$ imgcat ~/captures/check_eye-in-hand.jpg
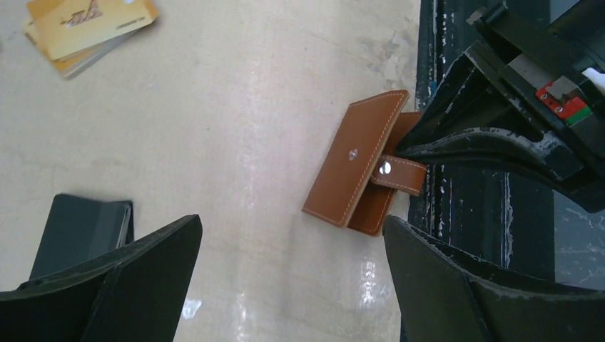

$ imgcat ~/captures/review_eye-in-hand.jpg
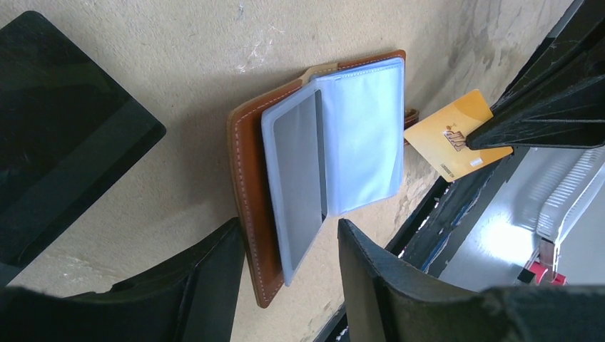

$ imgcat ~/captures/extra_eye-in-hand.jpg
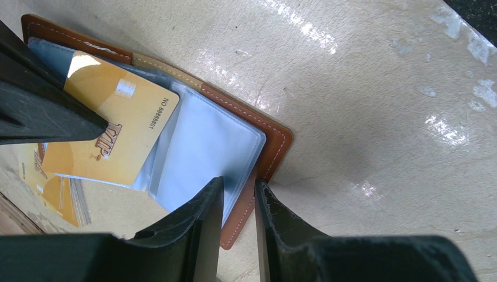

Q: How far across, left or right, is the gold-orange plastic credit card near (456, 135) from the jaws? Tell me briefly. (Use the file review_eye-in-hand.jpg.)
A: Probably 4.6 in right.
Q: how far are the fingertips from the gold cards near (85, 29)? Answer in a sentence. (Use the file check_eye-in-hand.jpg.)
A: The fingertips are 9.8 in from the gold cards near (85, 29).
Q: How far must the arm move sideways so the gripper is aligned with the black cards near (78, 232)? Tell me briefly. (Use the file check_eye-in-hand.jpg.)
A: About 6.6 in left.
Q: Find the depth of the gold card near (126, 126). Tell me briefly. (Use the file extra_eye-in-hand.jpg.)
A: Estimated at 5.8 in.
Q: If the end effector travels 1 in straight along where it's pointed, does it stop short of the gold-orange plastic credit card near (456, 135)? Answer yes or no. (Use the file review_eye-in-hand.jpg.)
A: Yes.
